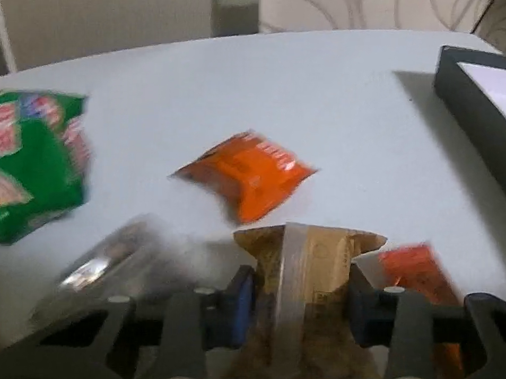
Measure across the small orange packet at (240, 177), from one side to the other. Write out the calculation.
Physical size ≈ 4.2 cm
Edge pixels: (225, 198), (268, 141)
Size in pixels = √((268 - 225)² + (198 - 141)²) = 71 px
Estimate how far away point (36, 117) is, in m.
0.173
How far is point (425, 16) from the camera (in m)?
0.591
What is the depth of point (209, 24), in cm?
45.7
